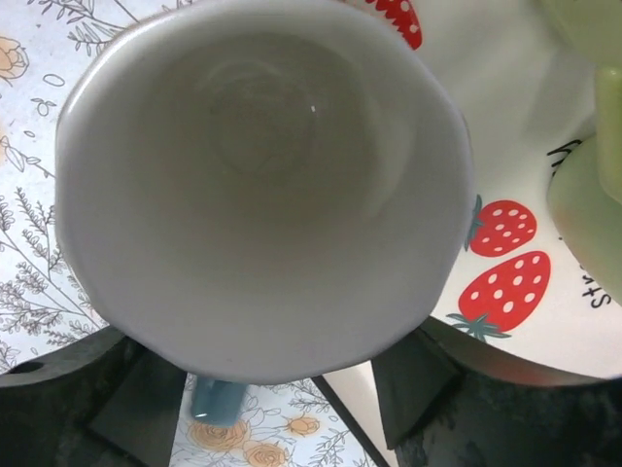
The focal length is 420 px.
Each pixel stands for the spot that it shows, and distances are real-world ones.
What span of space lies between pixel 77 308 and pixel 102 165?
17.0cm

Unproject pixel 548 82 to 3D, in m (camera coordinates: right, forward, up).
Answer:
(0.103, 0.190, 0.066)

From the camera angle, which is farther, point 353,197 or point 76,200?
point 353,197

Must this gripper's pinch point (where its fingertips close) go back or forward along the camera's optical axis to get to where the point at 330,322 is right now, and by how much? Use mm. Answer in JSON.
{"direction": "back", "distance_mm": 49}

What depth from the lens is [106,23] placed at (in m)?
0.162

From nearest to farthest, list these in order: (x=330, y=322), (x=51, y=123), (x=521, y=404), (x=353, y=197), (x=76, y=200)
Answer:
(x=521, y=404), (x=76, y=200), (x=330, y=322), (x=353, y=197), (x=51, y=123)

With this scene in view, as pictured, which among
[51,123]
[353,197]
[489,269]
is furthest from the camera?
[489,269]

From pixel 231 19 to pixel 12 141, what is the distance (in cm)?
16.1

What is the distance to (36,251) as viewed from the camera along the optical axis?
0.201 metres

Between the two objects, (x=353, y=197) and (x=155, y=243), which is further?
(x=353, y=197)

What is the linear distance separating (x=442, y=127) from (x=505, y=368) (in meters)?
0.045

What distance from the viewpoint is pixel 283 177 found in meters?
0.162

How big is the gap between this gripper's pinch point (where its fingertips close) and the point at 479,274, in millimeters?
132

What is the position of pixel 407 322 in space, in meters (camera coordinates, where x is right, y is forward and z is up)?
(0.021, 0.095, -0.020)

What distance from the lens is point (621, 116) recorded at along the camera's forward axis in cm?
15.0

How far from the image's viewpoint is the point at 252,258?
0.382ft

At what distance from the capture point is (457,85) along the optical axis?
0.187 m

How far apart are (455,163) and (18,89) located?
18.0 centimetres

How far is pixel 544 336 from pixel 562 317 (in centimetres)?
1.5

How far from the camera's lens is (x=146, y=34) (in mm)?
68

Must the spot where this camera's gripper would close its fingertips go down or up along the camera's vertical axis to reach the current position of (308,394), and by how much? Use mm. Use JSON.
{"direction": "down", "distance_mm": 81}

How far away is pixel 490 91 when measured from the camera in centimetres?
18.9

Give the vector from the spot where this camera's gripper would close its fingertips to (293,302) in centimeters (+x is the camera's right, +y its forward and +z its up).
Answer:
(0.7, -4.5, 0.3)

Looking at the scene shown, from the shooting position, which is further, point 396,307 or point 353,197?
point 353,197

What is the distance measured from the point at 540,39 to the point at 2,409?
8.43 inches

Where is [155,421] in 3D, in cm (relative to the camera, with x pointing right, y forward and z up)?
(-3.9, 10.0, -4.6)

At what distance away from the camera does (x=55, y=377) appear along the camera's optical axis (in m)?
0.064
